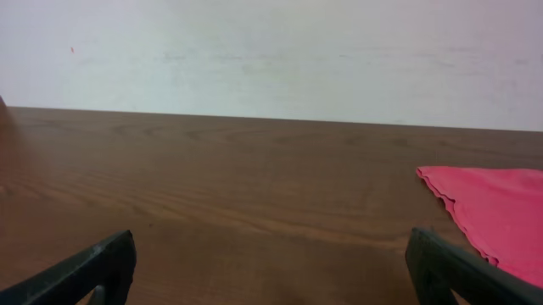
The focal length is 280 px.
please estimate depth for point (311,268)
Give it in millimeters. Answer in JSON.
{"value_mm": 288}

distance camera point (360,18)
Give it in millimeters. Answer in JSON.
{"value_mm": 505}

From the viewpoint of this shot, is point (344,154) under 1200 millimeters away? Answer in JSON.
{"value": true}

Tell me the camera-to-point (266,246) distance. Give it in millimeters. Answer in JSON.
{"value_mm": 316}

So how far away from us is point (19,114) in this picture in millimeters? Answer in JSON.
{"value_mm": 781}

